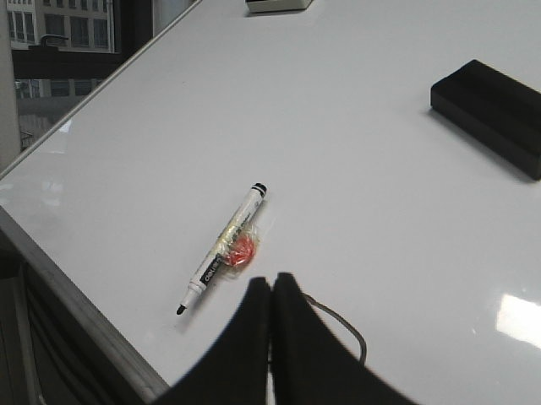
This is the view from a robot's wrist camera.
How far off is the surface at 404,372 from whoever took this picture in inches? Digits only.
10.7

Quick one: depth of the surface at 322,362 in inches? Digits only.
2.9

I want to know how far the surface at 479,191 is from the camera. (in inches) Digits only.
13.1

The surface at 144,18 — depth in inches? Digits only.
39.9

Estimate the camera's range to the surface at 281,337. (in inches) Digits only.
3.4

